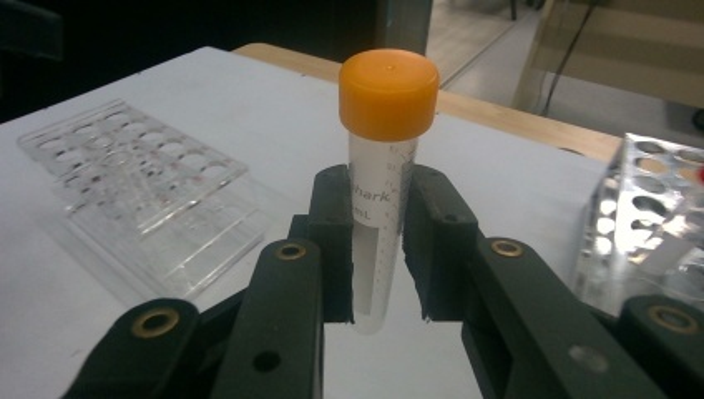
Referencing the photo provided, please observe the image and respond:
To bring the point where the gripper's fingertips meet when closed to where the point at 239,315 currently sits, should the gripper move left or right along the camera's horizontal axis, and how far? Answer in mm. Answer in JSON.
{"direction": "left", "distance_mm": 26}

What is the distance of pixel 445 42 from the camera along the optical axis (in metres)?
2.525

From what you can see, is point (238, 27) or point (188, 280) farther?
point (238, 27)

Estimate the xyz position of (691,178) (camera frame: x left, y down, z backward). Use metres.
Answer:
(-0.217, -0.013, -0.229)

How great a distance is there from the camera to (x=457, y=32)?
2689 millimetres

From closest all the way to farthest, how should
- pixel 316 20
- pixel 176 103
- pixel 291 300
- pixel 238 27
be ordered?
pixel 291 300
pixel 176 103
pixel 238 27
pixel 316 20

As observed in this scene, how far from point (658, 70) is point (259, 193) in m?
1.464

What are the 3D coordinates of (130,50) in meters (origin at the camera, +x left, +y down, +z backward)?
(0.488, -0.327, -0.790)

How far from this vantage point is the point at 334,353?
21.7cm

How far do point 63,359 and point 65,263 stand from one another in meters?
0.081

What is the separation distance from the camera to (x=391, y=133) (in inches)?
2.61

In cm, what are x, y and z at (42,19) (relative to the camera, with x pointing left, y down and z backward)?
(16.0, -9.3, -18.6)

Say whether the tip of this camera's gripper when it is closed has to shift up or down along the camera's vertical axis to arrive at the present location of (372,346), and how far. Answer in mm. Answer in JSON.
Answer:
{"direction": "down", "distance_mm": 84}

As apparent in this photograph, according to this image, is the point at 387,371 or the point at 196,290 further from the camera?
the point at 196,290

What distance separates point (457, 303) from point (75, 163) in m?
0.269

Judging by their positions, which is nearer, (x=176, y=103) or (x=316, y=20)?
(x=176, y=103)

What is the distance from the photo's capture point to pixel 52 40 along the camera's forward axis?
0.631ft

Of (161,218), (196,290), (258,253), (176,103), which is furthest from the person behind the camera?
(176,103)

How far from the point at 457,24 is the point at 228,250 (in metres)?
3.087

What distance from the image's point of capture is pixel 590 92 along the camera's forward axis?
1976mm

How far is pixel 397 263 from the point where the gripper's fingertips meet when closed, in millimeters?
163

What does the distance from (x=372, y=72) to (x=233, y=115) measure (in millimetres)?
394

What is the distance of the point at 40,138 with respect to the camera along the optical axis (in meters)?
0.261

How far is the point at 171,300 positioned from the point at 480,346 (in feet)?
0.197

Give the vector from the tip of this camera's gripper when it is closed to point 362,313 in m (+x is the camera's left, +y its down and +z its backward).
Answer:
(0.005, 0.034, -0.016)

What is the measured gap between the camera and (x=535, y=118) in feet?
1.517

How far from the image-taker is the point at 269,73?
50.9cm
